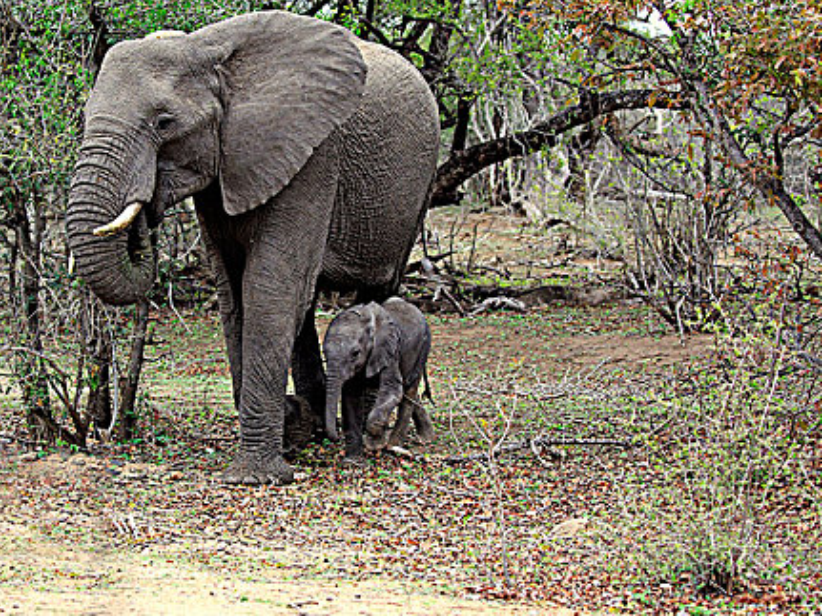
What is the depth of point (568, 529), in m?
15.031
